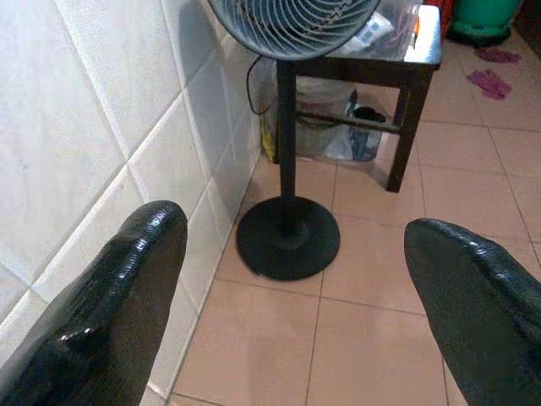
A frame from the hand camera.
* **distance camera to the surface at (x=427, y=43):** 826 mm
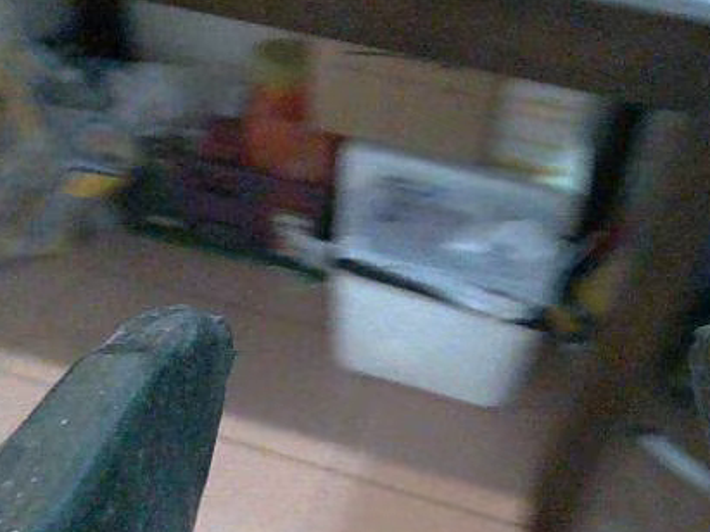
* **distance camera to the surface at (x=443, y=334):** 1009 mm
